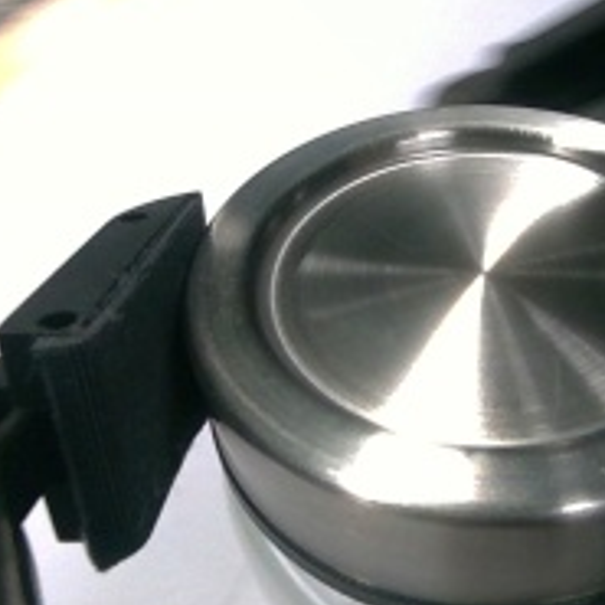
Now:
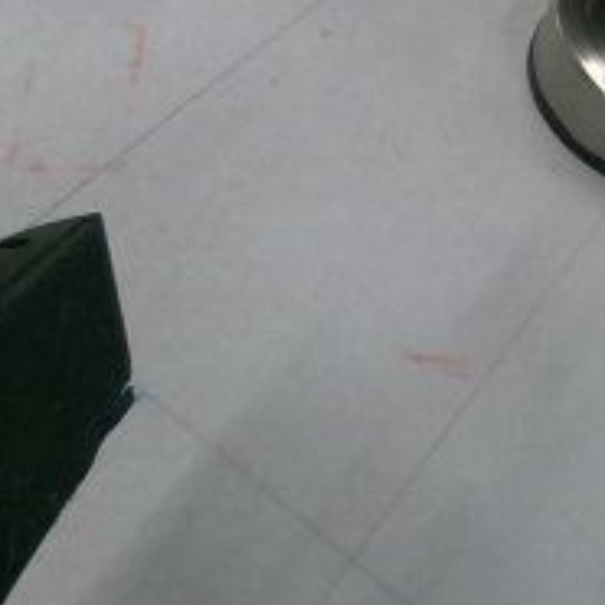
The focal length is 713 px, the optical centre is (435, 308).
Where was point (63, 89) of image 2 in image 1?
out of view
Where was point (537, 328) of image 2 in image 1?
out of view
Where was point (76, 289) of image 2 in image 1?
on the gripper
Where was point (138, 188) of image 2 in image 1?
out of view
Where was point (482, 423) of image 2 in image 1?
out of view
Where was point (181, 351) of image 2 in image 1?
out of view
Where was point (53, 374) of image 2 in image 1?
on the gripper
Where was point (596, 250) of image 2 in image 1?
out of view
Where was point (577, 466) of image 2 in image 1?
out of view
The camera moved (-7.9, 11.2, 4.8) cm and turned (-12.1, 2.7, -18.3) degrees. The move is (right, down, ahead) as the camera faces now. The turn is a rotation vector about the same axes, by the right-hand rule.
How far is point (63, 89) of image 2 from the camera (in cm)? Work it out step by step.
Same point in image 1: out of view, so can't triangulate
Estimated depth ≈ 16.0 cm
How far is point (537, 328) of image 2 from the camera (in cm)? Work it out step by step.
Same point in image 1: out of view, so can't triangulate
Estimated depth ≈ 15.3 cm
